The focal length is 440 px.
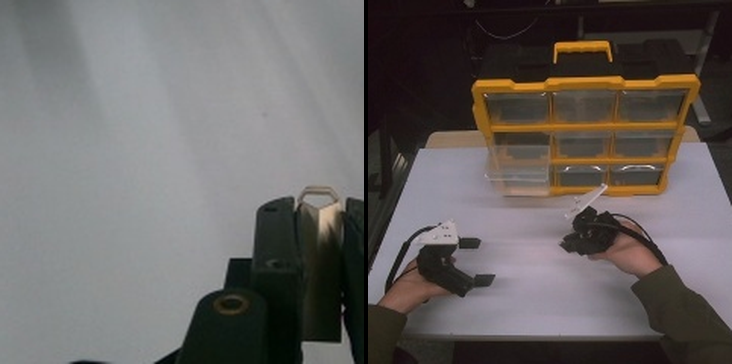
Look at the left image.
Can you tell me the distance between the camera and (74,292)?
0.164m

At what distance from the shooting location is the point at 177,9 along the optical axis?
0.681ft

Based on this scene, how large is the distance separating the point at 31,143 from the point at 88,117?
25 mm

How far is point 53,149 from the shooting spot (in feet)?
0.627

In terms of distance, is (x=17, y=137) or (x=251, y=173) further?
(x=17, y=137)

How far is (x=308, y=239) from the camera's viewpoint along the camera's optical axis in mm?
88

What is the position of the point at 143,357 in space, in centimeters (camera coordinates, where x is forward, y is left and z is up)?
(14.8, 1.2, -5.7)

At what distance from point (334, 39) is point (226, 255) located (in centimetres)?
10.2

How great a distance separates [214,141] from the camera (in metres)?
0.174

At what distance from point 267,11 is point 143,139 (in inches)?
3.14

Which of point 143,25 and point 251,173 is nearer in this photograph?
point 251,173

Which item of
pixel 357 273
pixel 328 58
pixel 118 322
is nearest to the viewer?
pixel 357 273

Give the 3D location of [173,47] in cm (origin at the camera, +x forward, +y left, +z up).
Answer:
(19.9, 0.2, 5.8)

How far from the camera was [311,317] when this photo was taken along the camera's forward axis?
8.4 centimetres

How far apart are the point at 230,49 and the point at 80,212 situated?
91 mm

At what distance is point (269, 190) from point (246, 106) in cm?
3.8

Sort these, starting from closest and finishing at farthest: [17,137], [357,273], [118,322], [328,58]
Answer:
[357,273]
[118,322]
[328,58]
[17,137]

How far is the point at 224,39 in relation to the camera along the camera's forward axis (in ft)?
0.637

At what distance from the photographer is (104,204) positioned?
17.5cm

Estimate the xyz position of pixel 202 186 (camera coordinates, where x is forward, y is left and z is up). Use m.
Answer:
(0.168, -0.008, -0.002)

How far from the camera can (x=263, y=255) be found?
0.246 ft

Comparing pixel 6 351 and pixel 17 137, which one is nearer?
pixel 6 351

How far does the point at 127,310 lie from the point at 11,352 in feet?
0.134
